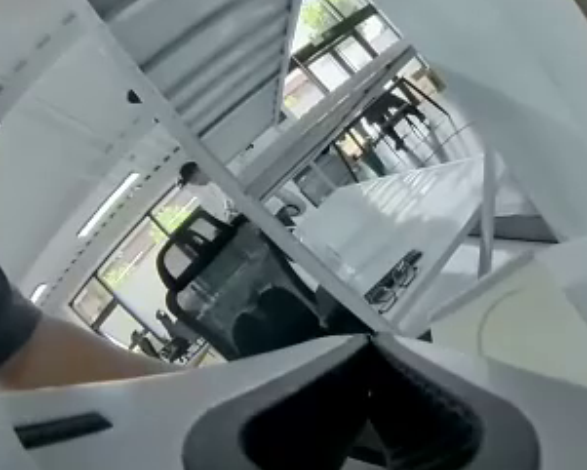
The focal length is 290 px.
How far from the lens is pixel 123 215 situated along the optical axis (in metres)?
5.084

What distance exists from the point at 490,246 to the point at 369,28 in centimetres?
546.6

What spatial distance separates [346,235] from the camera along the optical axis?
1243 millimetres

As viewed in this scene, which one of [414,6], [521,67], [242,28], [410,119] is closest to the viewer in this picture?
[521,67]

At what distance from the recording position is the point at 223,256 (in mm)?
1166

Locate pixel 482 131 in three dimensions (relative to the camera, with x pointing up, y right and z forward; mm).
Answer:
(209, 381, 490)

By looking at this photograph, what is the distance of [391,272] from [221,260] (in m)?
0.694

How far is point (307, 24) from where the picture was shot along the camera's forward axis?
438.9cm

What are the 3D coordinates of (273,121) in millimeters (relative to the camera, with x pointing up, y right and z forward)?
(894, -183, 2285)

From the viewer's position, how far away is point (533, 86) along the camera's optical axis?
1.062 feet

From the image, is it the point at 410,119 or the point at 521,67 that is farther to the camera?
the point at 410,119

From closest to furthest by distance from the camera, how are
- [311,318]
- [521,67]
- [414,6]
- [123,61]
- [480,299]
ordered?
[480,299], [521,67], [414,6], [123,61], [311,318]

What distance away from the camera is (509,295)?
233mm

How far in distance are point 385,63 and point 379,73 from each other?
0.024 metres

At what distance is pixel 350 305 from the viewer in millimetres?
550

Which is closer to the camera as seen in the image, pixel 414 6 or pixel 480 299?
pixel 480 299

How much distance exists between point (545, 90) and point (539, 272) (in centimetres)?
32.2

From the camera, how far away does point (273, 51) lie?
3.827 feet

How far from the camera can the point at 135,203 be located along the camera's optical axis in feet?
16.687

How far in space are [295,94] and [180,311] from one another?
4.587m

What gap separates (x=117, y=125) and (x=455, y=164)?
3.648 m

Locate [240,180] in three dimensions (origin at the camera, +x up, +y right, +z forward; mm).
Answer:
(90, -90, 503)

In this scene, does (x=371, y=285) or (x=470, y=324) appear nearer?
(x=470, y=324)
